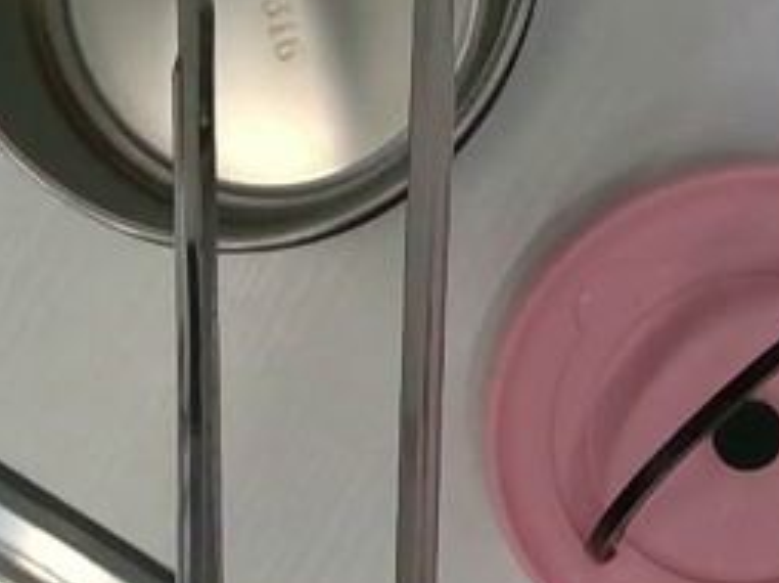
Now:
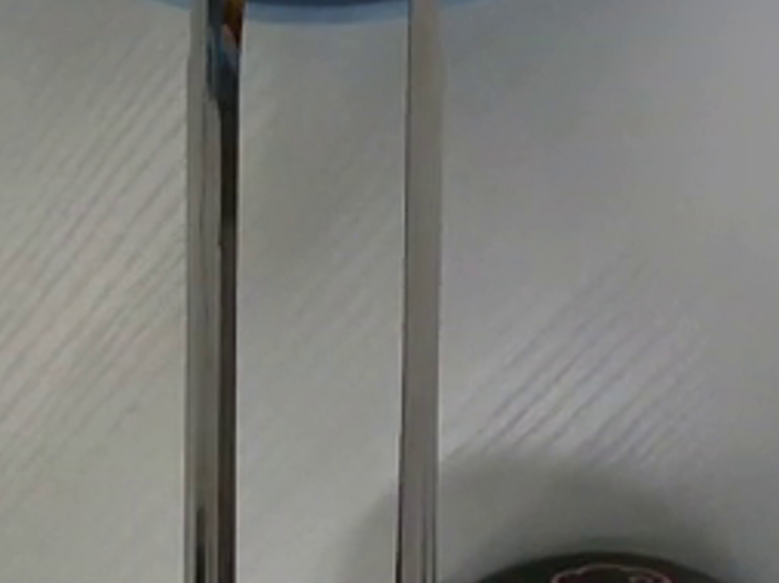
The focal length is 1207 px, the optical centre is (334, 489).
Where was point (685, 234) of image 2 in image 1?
out of view
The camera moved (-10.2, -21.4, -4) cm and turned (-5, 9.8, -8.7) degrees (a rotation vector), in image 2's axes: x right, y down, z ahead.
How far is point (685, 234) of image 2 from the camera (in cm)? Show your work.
Same point in image 1: out of view, so can't triangulate
Depth by eye ≈ 26.4 cm
